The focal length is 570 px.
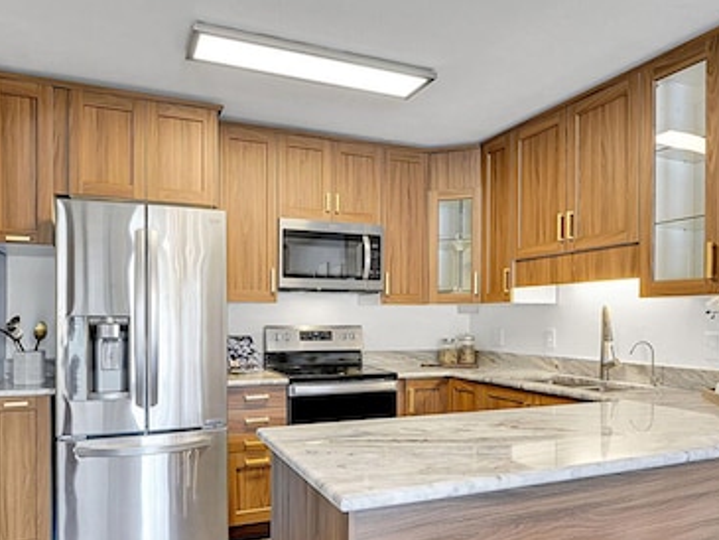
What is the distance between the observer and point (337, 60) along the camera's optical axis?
2.75 meters

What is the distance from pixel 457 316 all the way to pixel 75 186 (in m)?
2.91

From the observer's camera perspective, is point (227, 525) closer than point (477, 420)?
No

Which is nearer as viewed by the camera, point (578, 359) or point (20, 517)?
point (20, 517)

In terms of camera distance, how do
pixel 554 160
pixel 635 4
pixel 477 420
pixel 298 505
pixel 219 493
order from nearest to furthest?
pixel 298 505 → pixel 477 420 → pixel 635 4 → pixel 219 493 → pixel 554 160

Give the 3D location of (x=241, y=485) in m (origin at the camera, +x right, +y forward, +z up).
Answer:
(-0.68, 3.16, -1.25)

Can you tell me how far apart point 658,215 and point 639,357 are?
2.85 ft

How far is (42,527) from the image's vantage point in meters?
2.63

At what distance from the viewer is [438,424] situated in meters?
1.81

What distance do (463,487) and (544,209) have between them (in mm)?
2611

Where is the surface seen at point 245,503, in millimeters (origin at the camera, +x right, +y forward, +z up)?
(-663, 3165, -1354)

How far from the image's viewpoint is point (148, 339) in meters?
2.76

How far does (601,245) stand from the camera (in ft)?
10.0

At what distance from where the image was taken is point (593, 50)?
2.77 meters

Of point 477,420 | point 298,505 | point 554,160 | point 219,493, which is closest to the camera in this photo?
point 298,505

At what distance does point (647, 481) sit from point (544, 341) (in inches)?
94.2

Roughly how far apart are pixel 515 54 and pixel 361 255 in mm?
1625

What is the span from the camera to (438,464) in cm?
134

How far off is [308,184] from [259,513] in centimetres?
211

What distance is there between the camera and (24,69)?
2878 millimetres

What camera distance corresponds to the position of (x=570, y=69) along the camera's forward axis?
298cm

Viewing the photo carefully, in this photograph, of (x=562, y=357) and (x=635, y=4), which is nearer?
(x=635, y=4)

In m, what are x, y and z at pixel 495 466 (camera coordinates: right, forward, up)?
(0.32, 1.33, -0.47)
